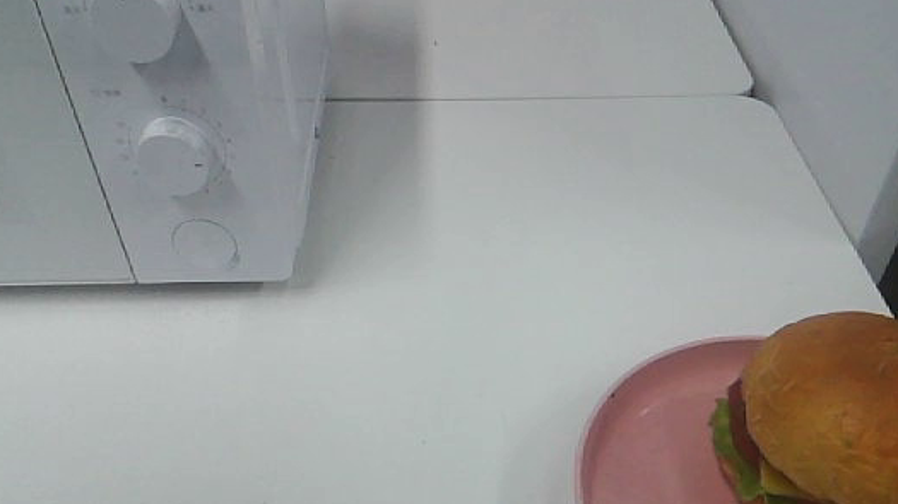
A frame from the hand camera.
Input: If you cut the photo vertically between the burger and the round button at pixel column 204, row 243, would the round button at pixel column 204, row 243 be on the left-hand piece?
Output: Yes
Input: If this shot were displayed mirrored, like a selfie preview, is the round button at pixel column 204, row 243 on the right or left of the burger?
Output: Right
Input: Would the camera flash's light be stronger by the time it reached the burger than at the round button at pixel column 204, row 243?
Output: Yes
Input: Would a stick that only spans the distance from the camera to the round button at pixel column 204, row 243 be long enough to touch the burger from the camera?
Output: Yes
Input: If you index the photo as a matrix with rows counted from the top, does the burger sit in a later row than the round button at pixel column 204, row 243?
Output: Yes
